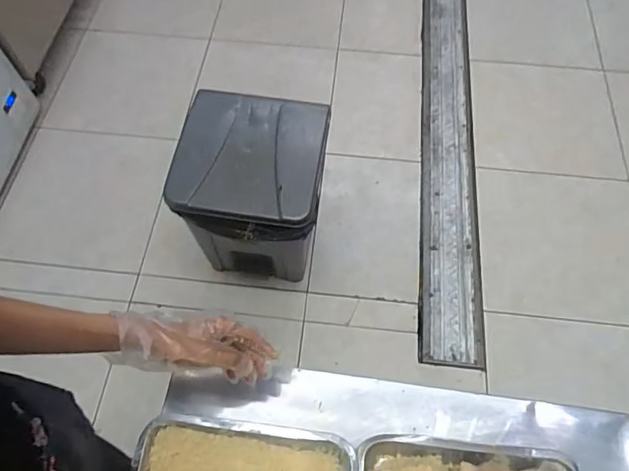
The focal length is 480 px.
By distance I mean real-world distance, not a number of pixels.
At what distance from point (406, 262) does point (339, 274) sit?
25.4 cm

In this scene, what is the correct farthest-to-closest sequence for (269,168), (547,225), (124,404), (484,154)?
(484,154) > (547,225) > (124,404) > (269,168)

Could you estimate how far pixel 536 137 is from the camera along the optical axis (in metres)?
2.080

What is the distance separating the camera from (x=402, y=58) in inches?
89.35

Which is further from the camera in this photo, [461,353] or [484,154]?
[484,154]

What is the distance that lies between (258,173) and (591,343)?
1.248 metres

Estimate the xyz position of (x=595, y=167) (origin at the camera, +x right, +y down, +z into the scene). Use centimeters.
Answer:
(117.0, -28.2, 199.3)

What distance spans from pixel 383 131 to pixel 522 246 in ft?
2.405

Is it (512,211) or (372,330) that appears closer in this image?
(372,330)

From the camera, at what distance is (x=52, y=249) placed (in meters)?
1.822

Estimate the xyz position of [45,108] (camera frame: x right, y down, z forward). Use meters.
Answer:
(-1.211, -0.572, 2.151)

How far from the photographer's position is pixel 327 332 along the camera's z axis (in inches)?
63.92

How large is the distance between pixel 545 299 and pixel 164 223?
1.396 meters

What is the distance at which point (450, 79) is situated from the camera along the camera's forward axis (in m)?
2.229

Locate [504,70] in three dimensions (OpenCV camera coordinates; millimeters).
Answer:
(900, -780, 2261)

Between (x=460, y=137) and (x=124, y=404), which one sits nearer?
(x=124, y=404)

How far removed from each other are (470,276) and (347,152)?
0.710m

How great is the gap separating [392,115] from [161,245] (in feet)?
3.639

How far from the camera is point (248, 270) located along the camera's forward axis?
166.4 centimetres

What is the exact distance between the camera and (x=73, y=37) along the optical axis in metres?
2.423

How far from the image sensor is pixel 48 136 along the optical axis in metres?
2.102

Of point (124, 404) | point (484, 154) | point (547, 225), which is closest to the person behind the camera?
point (124, 404)

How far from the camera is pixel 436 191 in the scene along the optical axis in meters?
1.926
